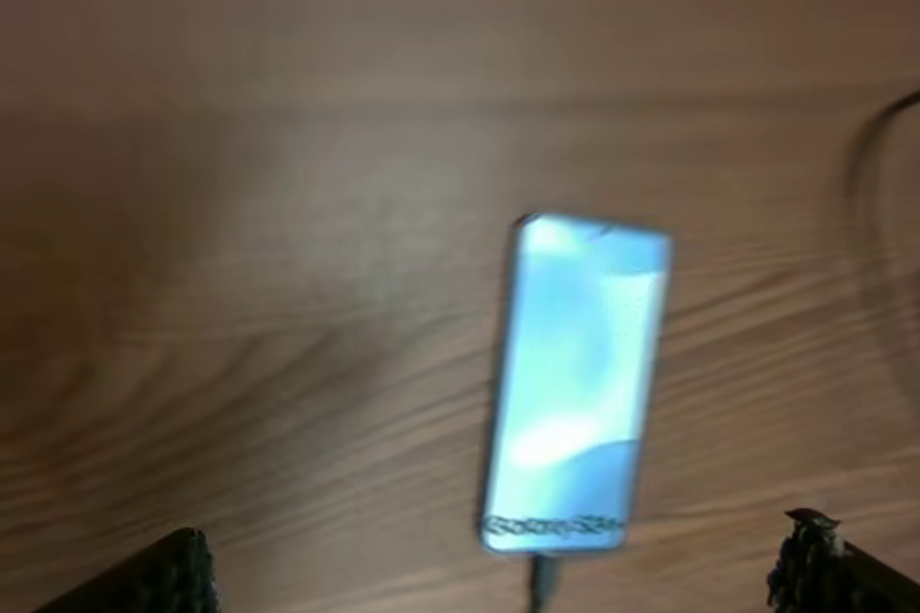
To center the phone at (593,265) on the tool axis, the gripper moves 5.3 centimetres to the right and 2.0 centimetres down.
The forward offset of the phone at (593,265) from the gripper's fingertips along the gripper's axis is 19.9 centimetres.
